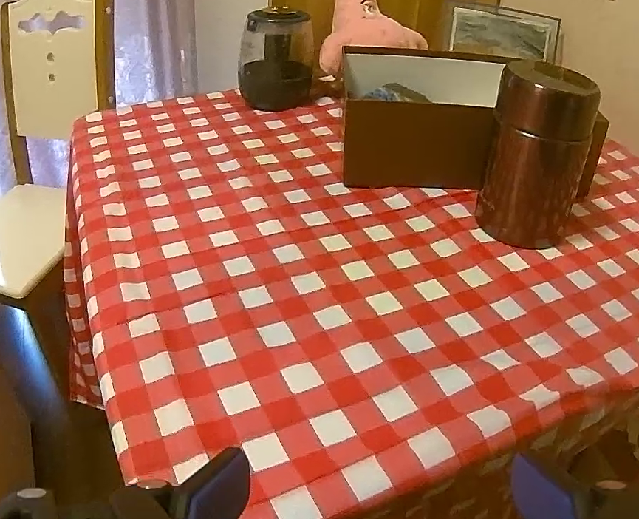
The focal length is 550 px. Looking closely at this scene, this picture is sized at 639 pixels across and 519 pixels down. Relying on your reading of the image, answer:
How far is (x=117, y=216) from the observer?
2.088 ft

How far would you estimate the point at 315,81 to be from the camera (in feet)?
3.367

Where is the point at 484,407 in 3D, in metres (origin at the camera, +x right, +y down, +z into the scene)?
(0.132, 0.118, 0.417)

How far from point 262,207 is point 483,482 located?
0.398 metres

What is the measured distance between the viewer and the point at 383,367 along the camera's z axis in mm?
457

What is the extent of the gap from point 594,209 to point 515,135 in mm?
226

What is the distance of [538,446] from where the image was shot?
431mm

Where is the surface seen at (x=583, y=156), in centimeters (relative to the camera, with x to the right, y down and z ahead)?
(28.4, -11.9, 54.8)

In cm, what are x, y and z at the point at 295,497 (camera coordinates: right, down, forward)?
(-1.9, 16.2, 35.4)

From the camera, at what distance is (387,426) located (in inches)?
16.01

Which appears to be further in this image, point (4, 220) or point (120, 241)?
point (4, 220)

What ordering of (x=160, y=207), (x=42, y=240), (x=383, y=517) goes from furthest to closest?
(x=42, y=240)
(x=160, y=207)
(x=383, y=517)

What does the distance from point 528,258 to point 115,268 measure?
1.478ft

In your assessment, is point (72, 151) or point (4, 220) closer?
point (72, 151)

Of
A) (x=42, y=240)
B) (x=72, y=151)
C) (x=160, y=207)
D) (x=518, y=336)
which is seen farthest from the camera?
(x=42, y=240)

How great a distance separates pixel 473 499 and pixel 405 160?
0.411m

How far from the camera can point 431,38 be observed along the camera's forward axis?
3.555 feet

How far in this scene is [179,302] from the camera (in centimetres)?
52.0

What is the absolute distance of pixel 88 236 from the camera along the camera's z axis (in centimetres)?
60.4

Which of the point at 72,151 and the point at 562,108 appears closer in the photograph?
the point at 562,108

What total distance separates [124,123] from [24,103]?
2.168 ft

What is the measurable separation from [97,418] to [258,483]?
1122mm

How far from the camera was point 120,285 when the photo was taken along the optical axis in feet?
1.752
